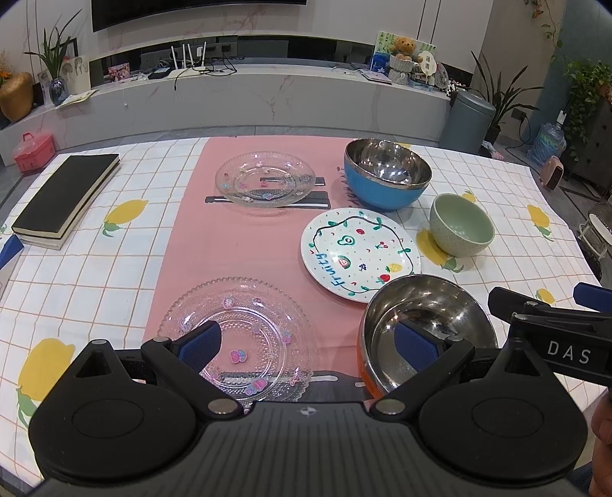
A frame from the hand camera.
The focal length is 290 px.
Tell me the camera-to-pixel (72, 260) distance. 29.5 cm.
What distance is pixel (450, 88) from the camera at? 141.6 cm.
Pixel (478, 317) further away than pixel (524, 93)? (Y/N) N.
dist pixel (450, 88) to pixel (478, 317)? 179.7 cm.
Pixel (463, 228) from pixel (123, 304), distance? 46.2 cm.
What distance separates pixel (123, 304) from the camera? 27.0 cm.
